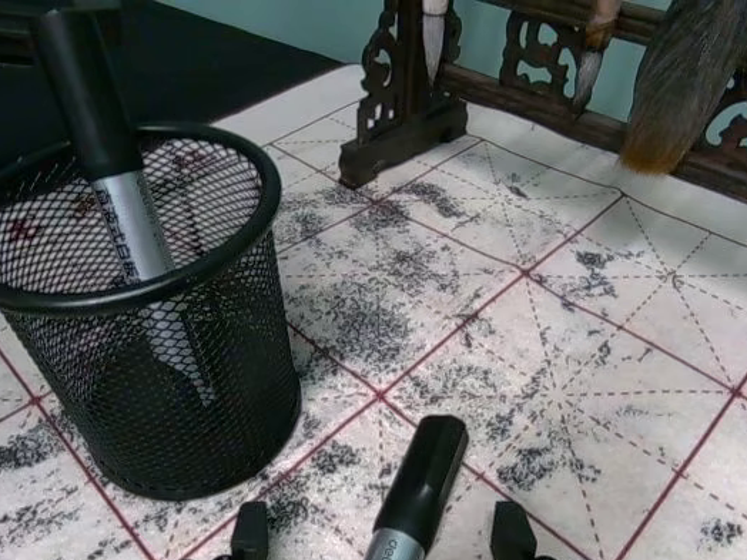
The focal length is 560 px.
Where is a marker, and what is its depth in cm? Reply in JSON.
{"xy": [409, 516], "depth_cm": 17.3}
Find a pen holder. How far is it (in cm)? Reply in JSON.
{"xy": [30, 242], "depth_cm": 17.7}
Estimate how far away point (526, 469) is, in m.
0.200
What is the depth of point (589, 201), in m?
0.313
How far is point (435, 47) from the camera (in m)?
0.280
